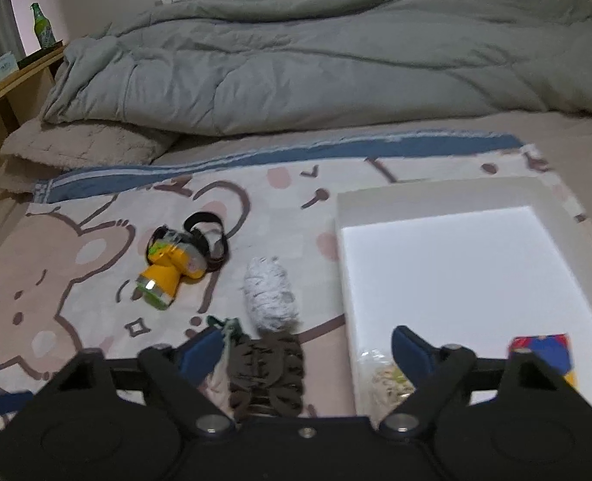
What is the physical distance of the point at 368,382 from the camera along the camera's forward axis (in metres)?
0.227

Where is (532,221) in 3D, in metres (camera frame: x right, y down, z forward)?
(0.306, -0.028, 0.338)

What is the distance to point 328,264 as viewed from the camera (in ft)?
1.164

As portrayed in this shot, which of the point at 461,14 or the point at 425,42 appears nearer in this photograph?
the point at 425,42

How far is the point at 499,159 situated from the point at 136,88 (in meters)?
0.665

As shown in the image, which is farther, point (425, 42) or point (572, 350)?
point (425, 42)

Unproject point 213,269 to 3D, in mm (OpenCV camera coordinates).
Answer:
(-99, 35, 378)

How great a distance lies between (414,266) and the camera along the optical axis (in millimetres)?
329

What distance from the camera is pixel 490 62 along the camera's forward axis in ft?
1.663

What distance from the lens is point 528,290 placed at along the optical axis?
27.5 centimetres

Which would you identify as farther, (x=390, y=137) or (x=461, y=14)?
(x=461, y=14)

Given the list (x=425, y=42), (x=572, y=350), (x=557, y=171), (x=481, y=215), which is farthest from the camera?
(x=425, y=42)

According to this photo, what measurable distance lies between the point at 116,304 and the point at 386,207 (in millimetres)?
358

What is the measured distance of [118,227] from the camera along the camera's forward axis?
0.462 metres

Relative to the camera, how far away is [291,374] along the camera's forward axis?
0.245 m

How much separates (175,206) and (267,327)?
0.273 metres

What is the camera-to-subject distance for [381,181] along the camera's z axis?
1.359 feet

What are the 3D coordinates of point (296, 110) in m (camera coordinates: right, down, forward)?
(0.000, -0.244, 0.572)

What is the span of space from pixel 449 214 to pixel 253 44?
0.566 metres

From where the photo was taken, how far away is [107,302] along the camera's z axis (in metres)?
0.367

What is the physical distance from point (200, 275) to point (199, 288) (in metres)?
0.015

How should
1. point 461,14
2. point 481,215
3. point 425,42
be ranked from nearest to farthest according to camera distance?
point 481,215, point 425,42, point 461,14

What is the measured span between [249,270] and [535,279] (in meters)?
0.311
